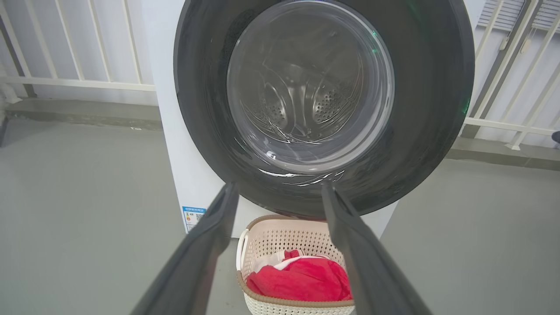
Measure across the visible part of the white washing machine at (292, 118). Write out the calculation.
Real size ≈ 60.4 cm
Edges: (161, 118), (463, 118)
Size in pixels = 463 - 161 = 302 px
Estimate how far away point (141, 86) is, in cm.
121.0
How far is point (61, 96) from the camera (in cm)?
133.8
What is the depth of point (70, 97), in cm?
134.0
